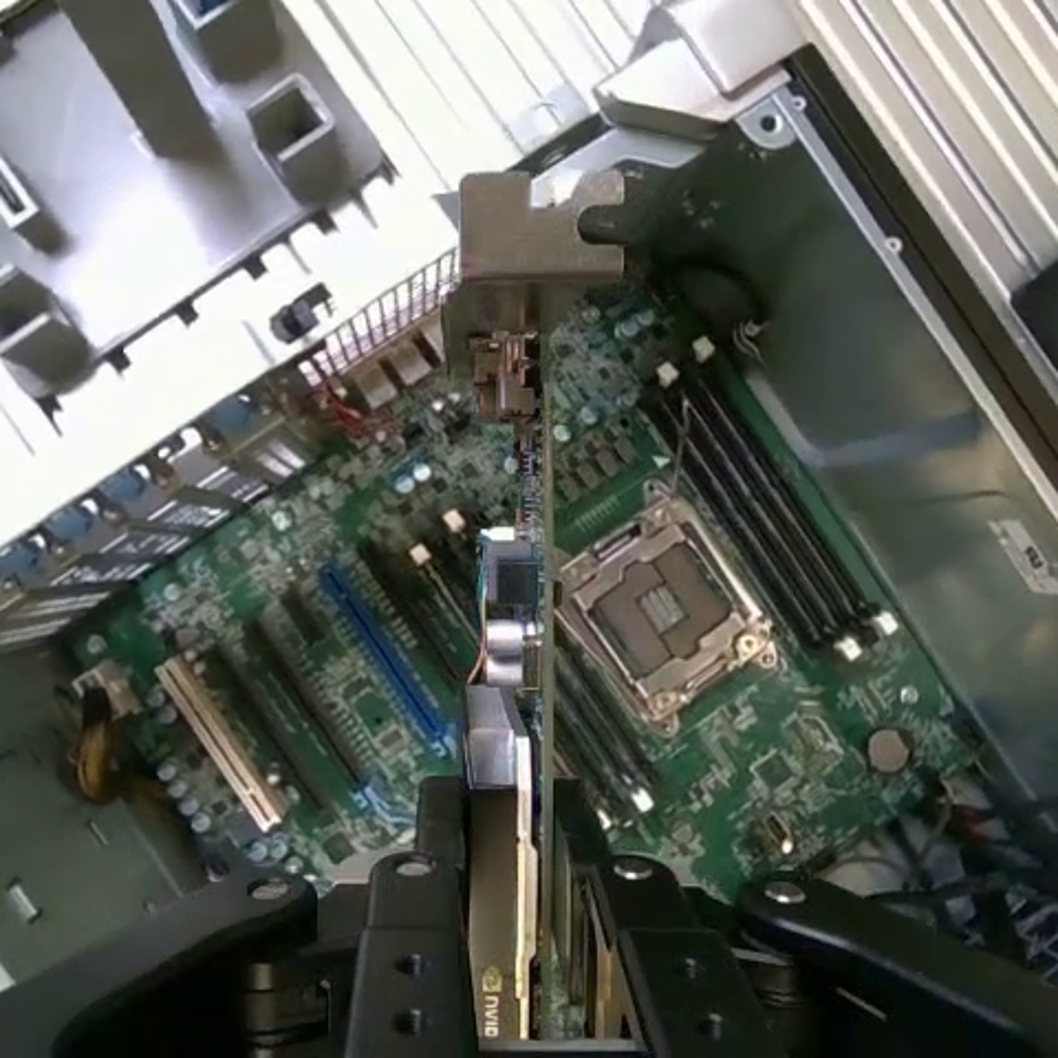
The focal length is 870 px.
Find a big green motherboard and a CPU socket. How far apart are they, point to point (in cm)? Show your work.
Big green motherboard: pixel (311, 629), depth ≈ 38.7 cm
CPU socket: pixel (657, 605), depth ≈ 39.3 cm
Difference in the image plane ≈ 15.5 cm
Depth difference = 39.3 − 38.7 = 0.6 cm
Total distance = √(difference in the image plane² + depth difference²) = √(15.5² + 0.6²) = 15.5 cm
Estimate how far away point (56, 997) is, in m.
0.084
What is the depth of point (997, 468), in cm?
26.8
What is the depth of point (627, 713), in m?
0.394
